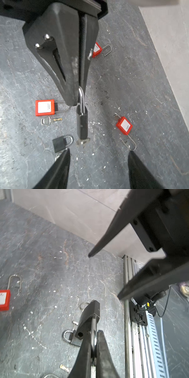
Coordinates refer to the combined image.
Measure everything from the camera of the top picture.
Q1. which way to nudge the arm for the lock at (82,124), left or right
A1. Left

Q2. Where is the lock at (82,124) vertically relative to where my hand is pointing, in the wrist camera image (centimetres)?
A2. Up 0.9 cm

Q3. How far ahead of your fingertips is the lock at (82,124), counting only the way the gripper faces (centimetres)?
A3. About 2.7 cm

